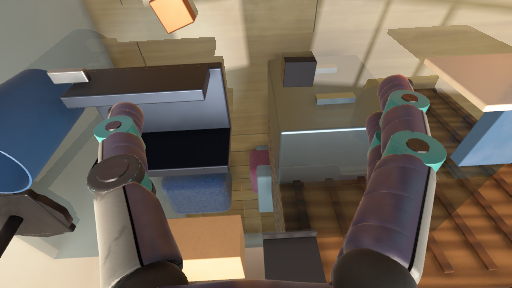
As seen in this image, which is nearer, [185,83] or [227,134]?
[185,83]

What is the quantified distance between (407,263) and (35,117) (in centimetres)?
34.6

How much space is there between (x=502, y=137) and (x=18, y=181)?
0.69 m

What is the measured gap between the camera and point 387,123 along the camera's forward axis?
0.08m

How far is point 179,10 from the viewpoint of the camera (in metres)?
0.24

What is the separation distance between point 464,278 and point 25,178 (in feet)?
2.97

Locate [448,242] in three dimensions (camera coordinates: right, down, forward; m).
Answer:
(0.538, 0.275, 0.657)

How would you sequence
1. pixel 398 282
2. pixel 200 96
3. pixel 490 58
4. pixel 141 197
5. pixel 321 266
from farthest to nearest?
pixel 321 266 > pixel 490 58 > pixel 200 96 > pixel 141 197 > pixel 398 282

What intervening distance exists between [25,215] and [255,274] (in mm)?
1873

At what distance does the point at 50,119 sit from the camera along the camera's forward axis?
0.27m

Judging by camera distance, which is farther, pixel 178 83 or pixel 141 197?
pixel 178 83

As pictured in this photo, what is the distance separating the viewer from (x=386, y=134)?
80 millimetres

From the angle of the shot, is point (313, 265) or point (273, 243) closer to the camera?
point (313, 265)

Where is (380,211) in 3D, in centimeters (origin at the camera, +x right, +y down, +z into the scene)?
(2.9, 1.6, 5.4)

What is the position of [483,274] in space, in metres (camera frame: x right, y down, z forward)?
(0.577, 0.331, 0.597)

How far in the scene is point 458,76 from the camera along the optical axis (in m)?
0.27

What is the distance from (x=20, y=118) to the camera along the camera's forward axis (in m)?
0.24

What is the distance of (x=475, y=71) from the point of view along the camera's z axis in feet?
0.91

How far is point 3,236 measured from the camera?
1.535 feet

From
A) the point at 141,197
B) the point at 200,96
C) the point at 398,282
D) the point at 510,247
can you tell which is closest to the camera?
the point at 398,282

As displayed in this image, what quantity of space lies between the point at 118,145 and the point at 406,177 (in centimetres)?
9.5

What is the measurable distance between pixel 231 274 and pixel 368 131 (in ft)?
1.87

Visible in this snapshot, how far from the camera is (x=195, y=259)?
1.635ft
